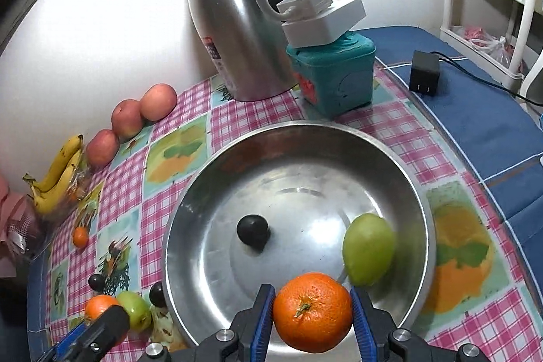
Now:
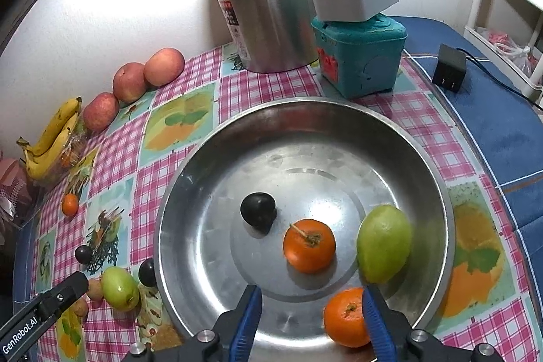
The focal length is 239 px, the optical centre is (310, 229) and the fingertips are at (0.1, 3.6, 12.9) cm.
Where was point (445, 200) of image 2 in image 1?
[423, 203]
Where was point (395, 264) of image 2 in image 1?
[380, 268]
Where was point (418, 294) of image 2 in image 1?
[406, 294]
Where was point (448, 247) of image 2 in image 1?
[428, 246]
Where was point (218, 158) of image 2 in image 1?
[214, 186]
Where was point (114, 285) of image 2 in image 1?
[127, 307]
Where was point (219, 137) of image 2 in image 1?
[213, 166]
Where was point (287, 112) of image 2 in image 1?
[273, 137]
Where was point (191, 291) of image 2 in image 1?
[198, 308]
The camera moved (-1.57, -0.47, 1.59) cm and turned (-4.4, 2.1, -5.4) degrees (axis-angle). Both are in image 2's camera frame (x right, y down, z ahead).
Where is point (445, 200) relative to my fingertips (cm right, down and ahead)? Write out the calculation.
Match in image 1: (423, 203)
Lens distortion: too large to triangulate
Depth: about 15.2 cm
Right of the camera: about 9.8 cm
Down from the camera: about -2.1 cm
Offset = (right, down, depth) - fingertips = (9.8, -2.1, 15.2) - (0.1, 3.6, 12.9) = (9.7, -5.7, 2.3) cm
Between the fingers? no
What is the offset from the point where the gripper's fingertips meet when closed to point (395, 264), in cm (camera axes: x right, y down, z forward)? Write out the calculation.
Match in image 1: (380, 268)
Lens distortion: too large to triangulate
Depth: about 14.8 cm
Right of the camera: about 5.6 cm
Down from the camera: about 2.3 cm
Offset = (right, down, depth) - fingertips = (5.6, 2.3, 14.8) - (0.1, 3.6, 12.9) = (5.5, -1.3, 1.9) cm
Between the fingers? no
